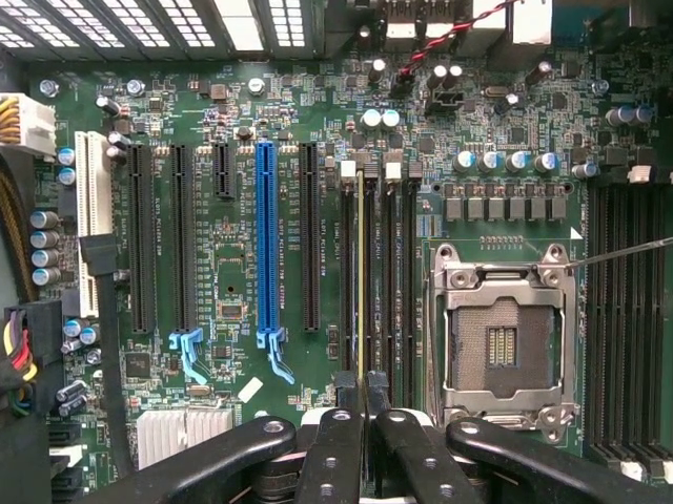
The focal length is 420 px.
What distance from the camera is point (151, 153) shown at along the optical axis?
199 millimetres

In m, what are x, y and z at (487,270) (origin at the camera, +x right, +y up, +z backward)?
(0.076, -0.007, -0.206)

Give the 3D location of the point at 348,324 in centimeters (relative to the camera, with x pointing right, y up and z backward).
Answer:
(0.7, -3.4, -20.7)

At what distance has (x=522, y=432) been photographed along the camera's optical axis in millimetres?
212

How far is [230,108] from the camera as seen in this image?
20.4 centimetres

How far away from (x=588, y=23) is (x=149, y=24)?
20.5cm

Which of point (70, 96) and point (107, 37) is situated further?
point (70, 96)

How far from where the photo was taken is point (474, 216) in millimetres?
202

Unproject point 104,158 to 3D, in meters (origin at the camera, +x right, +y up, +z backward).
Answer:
(-0.110, 0.047, -0.195)

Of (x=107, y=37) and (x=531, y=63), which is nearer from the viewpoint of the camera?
(x=107, y=37)

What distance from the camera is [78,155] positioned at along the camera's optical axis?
18.8 centimetres

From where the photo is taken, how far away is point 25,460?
6.76 inches

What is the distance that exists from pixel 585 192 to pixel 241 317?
18.5cm

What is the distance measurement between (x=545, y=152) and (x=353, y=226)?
10.4cm

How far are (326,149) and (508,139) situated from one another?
0.301ft

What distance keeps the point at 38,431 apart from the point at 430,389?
0.182 m

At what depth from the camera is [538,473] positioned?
84 millimetres

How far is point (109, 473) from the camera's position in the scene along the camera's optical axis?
21.0cm

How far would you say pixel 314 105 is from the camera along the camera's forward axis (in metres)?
0.205

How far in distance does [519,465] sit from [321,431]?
4.4 cm
